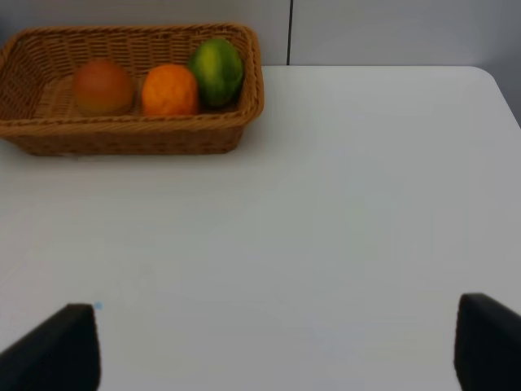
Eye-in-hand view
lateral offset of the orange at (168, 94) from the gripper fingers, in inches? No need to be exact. left 4 inches
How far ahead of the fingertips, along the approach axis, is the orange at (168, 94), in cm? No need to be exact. around 40 centimeters
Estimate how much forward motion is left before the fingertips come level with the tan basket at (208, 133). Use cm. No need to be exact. around 39 centimeters
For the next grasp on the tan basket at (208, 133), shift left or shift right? left
